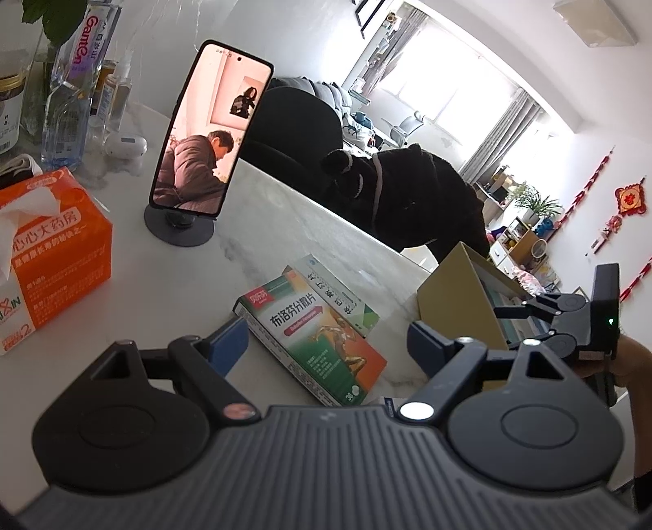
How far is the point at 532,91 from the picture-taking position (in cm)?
287.0

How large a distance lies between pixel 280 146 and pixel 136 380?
115.1cm

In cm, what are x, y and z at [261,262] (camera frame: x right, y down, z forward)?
(-7.8, 1.2, 35.0)

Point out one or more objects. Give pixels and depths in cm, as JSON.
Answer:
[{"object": "phone", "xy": [212, 131], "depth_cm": 25.0}]

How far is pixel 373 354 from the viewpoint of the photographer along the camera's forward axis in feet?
0.984

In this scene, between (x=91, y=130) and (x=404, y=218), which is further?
(x=404, y=218)

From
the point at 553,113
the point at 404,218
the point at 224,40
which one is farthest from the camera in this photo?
the point at 553,113

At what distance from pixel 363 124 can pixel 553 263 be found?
8.516ft

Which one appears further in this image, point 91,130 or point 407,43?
point 407,43

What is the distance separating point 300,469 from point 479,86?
512.5 cm

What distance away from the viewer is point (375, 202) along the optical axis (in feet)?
3.324

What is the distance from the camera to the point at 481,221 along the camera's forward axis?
3.504 ft

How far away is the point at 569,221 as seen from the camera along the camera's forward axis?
257.6 cm

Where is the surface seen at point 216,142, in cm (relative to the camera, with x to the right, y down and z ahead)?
(-10.3, -10.2, 25.7)

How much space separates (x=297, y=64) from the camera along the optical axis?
1.437 meters

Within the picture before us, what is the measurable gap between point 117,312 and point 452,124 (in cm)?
498.7

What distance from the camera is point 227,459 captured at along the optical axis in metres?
0.044

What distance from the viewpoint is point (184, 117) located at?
0.749 ft
